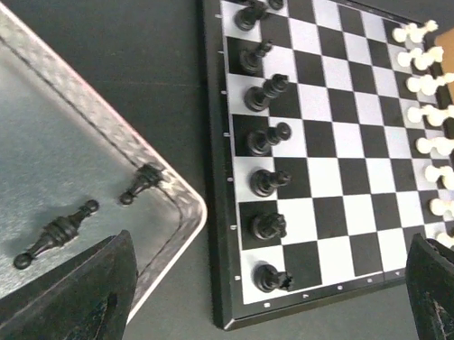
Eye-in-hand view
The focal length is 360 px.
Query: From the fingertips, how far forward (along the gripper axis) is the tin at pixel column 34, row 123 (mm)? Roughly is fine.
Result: 110 mm
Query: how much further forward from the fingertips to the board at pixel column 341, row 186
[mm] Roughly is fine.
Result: 172 mm
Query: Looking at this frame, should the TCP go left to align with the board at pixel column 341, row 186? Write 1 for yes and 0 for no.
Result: 0
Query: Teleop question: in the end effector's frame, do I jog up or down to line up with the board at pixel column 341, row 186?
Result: Down
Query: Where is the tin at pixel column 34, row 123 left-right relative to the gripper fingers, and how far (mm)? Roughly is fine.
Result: Left by 138 mm
